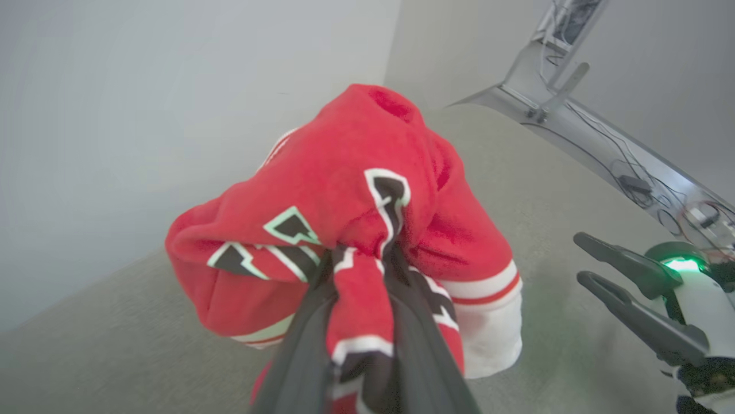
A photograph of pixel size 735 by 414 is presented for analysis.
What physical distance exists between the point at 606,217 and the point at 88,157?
28.45 inches

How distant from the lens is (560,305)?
323 millimetres

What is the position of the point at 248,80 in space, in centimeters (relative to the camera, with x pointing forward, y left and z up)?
(36.2, 15.0, 15.4)

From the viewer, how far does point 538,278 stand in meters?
0.34

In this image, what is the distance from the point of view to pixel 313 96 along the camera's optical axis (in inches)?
17.75

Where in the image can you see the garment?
(344, 167)

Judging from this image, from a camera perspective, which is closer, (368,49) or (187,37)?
(187,37)

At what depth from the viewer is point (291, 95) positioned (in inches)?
16.59

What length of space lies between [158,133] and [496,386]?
45.3 cm

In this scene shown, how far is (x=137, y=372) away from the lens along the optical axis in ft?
0.71

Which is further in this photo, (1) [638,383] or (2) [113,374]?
(1) [638,383]

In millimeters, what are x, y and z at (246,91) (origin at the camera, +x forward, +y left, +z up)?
(370, 157, 142)

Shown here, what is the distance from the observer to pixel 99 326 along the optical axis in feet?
0.77

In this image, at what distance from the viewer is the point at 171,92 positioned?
31.1cm

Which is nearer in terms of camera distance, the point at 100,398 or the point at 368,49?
the point at 100,398

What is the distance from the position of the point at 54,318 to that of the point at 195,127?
241mm

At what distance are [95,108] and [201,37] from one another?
12.9cm

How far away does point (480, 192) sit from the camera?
421 millimetres
